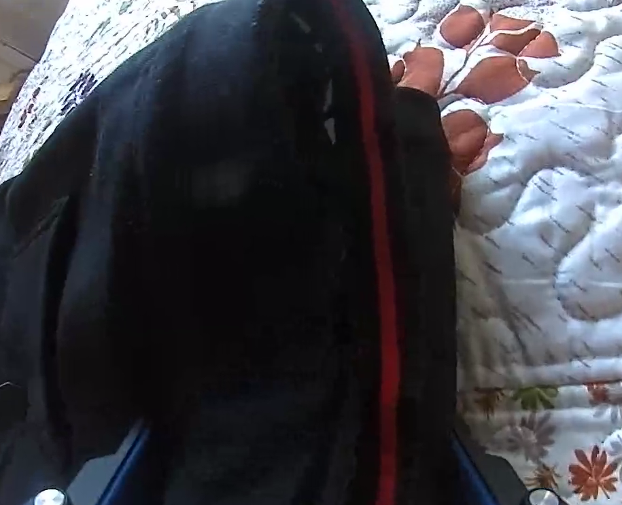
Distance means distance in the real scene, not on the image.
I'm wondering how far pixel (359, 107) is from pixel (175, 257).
5.5 cm.
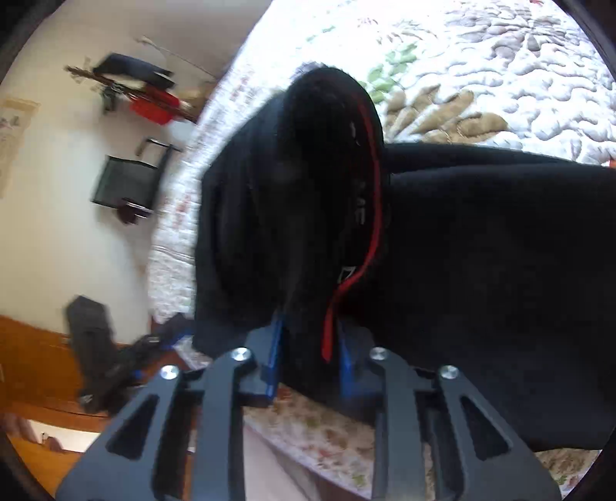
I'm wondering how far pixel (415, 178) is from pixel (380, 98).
10.6 cm.
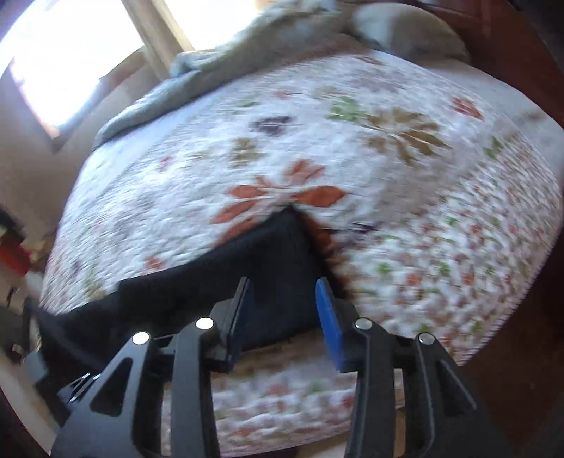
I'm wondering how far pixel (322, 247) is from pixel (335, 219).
3.5 cm.
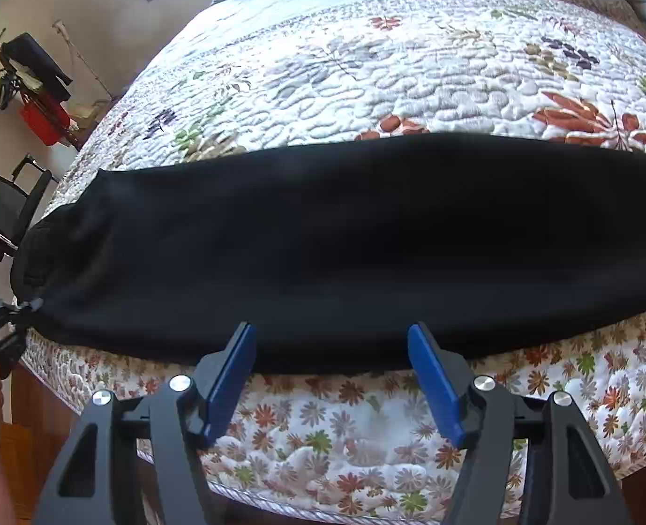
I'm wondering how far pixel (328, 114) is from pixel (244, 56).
33.3 cm.
